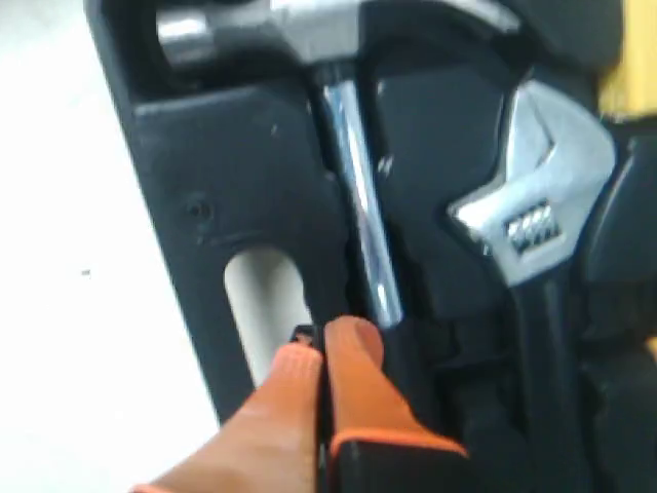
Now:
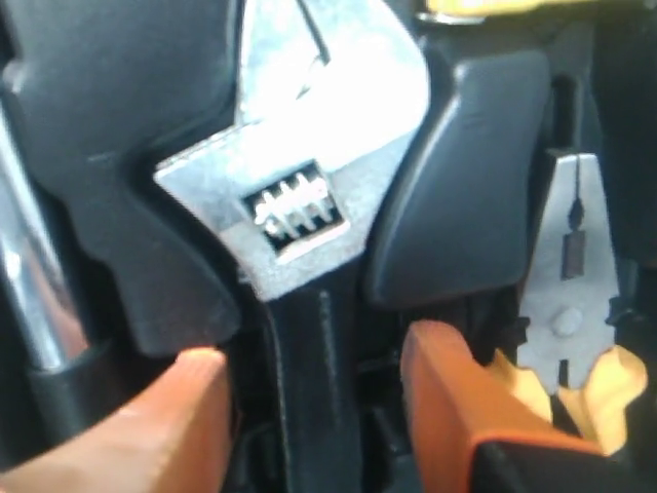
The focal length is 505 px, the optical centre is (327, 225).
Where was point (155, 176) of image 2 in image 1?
[458, 213]
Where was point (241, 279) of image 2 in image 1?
[492, 276]
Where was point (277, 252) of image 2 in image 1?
[519, 254]
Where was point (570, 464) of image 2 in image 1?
on the gripper
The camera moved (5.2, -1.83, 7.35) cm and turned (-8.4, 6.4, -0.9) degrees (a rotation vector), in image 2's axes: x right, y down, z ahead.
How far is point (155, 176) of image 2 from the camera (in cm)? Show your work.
Same point in image 1: (458, 213)
Lens distortion: small
With the camera's turn undone = (458, 213) rotated by (8.4, -6.4, 0.9) degrees = (401, 141)
Disparity in x = 401 − 155 = 246 px
Pixels from centre = 401 − 327 = 74 px
Depth = (focal length × move right − pixels from centre × move ahead) ÷ disparity = (505 × 5.2 − 74 × 7.35) ÷ 246 = (2626 − 543.9) ÷ 246 = 2082.1 ÷ 246 = 8.5 cm
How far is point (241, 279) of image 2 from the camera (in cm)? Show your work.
Same point in image 1: (492, 276)
Lens distortion: small
With the camera's turn undone = (492, 276) rotated by (8.4, -6.4, 0.9) degrees = (431, 203)
Disparity in x = 431 − 241 = 190 px
Pixels from centre = 431 − 327 = 104 px
Depth = (focal length × move right − pixels from centre × move ahead) ÷ disparity = (505 × 5.2 − 104 × 7.35) ÷ 190 = (2626 − 764.4) ÷ 190 = 1861.6 ÷ 190 = 9.8 cm
